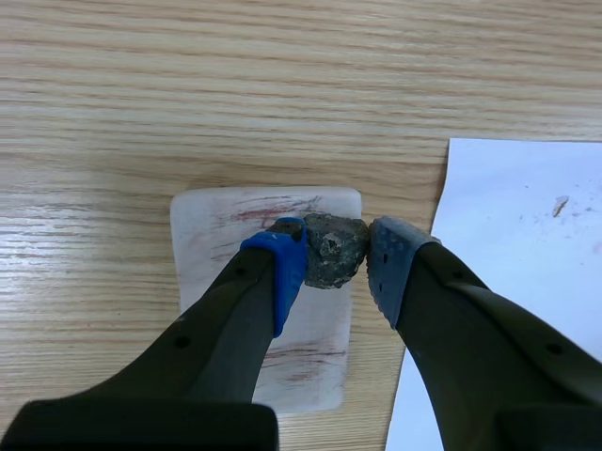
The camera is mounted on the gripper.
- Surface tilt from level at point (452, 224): 1°
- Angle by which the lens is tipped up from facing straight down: 24°
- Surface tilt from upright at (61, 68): 90°
